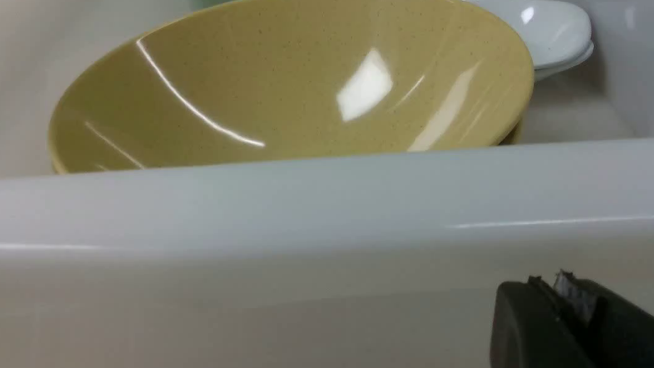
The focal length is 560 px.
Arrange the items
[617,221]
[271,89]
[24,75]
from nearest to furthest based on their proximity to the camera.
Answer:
[617,221] → [24,75] → [271,89]

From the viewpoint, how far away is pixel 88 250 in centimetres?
12.2

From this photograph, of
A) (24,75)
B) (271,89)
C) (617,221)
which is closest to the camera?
(617,221)

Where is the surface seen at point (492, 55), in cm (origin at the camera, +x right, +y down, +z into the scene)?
(8.1, -6.3, 27.3)

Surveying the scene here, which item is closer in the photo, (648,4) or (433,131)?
(433,131)

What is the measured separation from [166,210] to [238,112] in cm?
21.2

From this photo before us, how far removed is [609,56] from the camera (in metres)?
0.399

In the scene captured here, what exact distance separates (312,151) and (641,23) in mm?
232

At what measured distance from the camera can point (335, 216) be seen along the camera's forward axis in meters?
0.121

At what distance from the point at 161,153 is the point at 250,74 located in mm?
79

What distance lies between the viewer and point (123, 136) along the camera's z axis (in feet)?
0.896

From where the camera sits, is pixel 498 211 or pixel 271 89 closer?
pixel 498 211

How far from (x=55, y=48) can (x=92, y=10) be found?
6.1cm

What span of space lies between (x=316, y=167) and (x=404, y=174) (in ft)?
0.067

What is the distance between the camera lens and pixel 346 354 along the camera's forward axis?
149 mm

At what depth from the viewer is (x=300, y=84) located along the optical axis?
339 millimetres

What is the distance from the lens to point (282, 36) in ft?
1.117

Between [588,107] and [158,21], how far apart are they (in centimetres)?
34.1

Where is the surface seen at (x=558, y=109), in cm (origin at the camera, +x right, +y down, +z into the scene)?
(16.9, -5.4, 40.6)

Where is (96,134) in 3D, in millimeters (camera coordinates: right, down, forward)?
(-105, -23, 256)

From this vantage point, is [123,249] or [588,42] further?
[588,42]

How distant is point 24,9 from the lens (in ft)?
0.907

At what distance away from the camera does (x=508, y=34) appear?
0.270 meters
